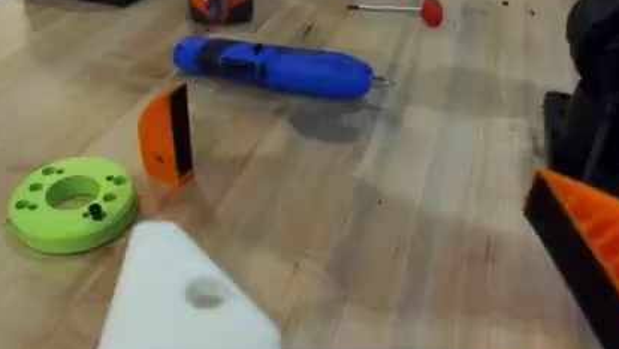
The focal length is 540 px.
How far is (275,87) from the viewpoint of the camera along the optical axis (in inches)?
21.54

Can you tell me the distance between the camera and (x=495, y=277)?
38.4 centimetres

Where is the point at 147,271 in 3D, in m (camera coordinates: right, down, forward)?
(-0.045, 0.027, 0.149)

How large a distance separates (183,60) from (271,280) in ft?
0.943

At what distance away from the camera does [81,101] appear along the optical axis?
0.520m

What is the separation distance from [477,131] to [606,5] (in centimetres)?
16.4

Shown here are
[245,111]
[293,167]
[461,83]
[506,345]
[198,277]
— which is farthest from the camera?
[461,83]

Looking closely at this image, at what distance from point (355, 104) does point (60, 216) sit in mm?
301

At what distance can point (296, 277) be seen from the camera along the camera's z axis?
0.369m

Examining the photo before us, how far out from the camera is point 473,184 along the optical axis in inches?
18.23

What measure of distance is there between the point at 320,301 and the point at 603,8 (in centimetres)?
28.3

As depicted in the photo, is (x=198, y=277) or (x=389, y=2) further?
(x=389, y=2)

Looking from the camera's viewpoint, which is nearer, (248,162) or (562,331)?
(562,331)

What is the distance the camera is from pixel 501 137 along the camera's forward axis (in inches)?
20.54

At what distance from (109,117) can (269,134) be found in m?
0.153

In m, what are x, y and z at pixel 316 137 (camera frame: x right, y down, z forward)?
(0.006, -0.034, 0.500)

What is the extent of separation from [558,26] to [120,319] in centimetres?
75.6

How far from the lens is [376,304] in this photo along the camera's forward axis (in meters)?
0.357

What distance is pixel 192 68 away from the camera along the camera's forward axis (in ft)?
1.839

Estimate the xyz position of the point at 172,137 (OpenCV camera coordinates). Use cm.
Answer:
(-10.2, -2.8, 40.0)

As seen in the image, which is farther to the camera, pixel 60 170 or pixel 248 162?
pixel 248 162

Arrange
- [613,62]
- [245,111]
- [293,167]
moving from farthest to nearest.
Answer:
[245,111]
[293,167]
[613,62]

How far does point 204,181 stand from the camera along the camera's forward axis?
43.9cm
